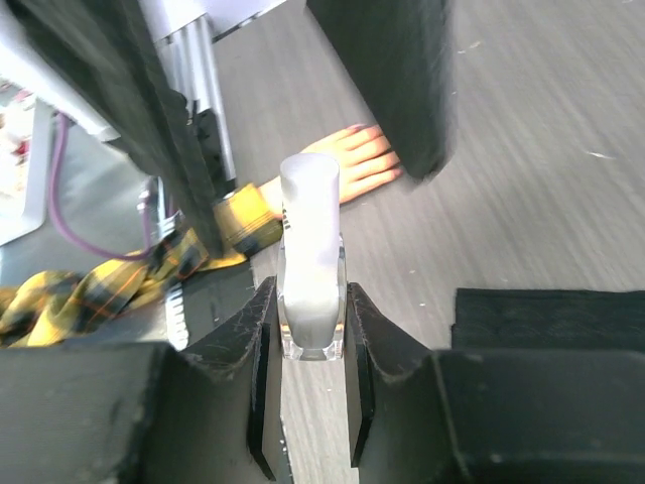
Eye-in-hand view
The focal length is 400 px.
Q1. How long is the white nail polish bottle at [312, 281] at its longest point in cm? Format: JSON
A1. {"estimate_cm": 6.3}

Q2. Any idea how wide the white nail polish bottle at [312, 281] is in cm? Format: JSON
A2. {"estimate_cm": 1.9}

